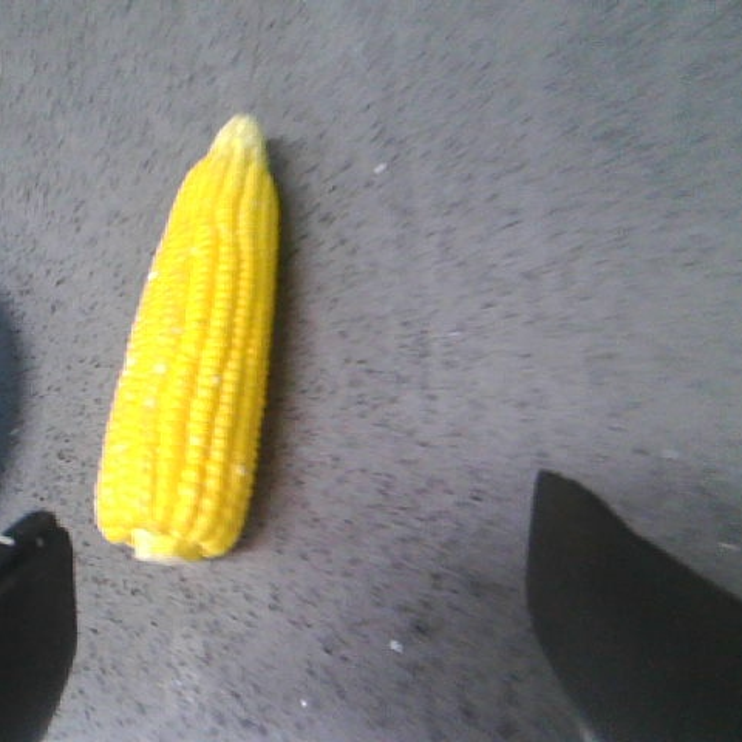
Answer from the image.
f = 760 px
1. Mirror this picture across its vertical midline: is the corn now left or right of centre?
right
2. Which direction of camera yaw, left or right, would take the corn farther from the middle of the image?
right
